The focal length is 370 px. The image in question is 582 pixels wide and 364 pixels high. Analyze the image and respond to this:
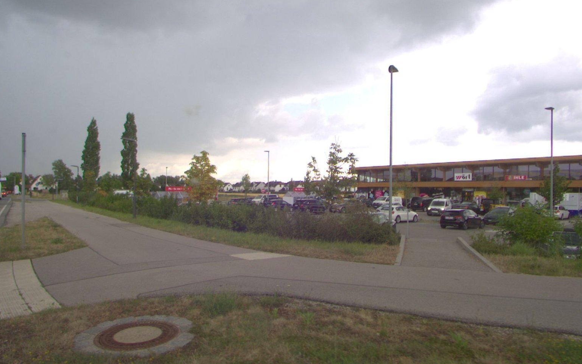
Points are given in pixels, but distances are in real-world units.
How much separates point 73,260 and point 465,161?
74.1m

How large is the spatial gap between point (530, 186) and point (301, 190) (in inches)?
1367

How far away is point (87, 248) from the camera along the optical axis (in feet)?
28.7

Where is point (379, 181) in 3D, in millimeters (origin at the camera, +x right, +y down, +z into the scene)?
(18756, 7, 79345)

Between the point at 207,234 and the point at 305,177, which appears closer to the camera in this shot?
the point at 207,234

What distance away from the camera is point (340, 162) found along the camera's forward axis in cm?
1611

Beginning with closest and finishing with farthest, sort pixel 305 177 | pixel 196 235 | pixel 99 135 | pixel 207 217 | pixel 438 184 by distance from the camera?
pixel 196 235 → pixel 207 217 → pixel 305 177 → pixel 438 184 → pixel 99 135

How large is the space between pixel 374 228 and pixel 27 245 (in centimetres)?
921

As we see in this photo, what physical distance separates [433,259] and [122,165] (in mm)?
77238

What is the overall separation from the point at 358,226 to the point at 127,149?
249ft

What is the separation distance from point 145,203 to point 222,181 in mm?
7309

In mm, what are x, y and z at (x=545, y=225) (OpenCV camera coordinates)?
(7753, 1276, 11533)

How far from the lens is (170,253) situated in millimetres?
8380

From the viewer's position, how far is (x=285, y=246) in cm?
948

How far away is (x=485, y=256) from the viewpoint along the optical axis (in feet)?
28.4

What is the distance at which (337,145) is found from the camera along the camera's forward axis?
1621cm

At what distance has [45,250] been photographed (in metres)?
8.46

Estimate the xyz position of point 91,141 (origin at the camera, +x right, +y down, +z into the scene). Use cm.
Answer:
(-4033, -781, 7425)

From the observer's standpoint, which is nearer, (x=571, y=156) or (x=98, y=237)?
(x=98, y=237)

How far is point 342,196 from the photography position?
1624cm

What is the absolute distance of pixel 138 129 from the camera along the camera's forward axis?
78.7 meters

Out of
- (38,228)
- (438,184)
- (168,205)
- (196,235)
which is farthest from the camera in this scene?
(438,184)

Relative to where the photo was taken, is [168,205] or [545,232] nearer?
[545,232]
